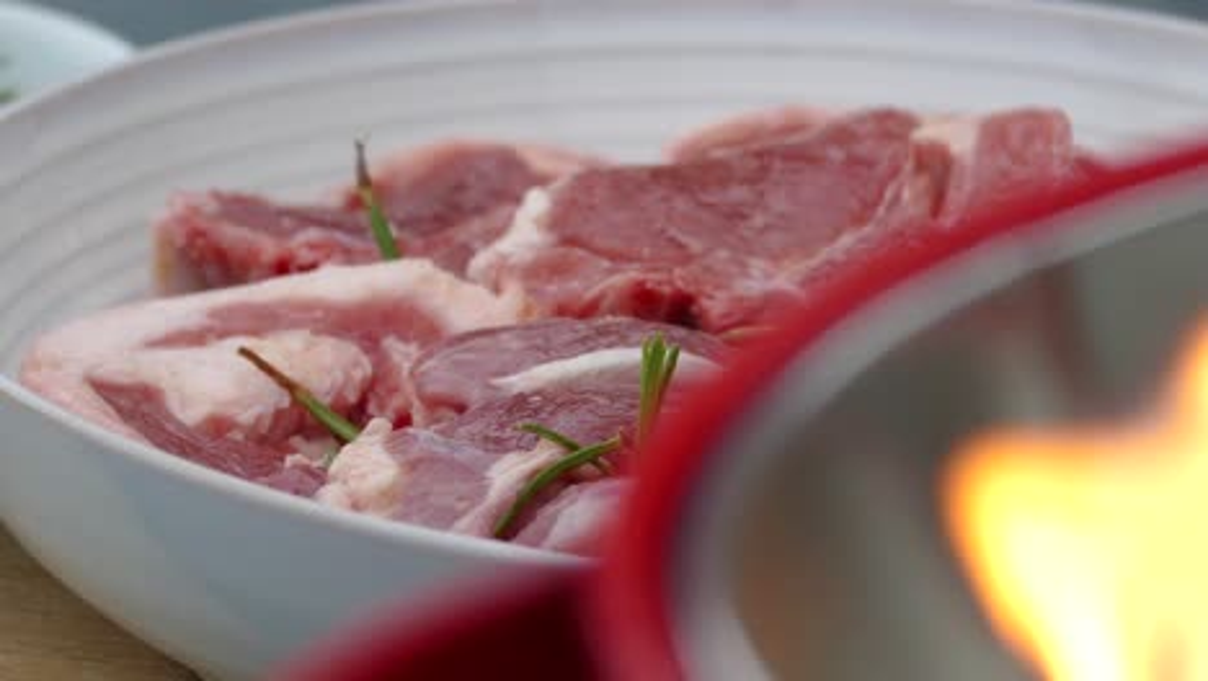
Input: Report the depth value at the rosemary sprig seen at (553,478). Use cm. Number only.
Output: 48.3
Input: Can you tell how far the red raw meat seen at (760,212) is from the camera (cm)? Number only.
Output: 59.2
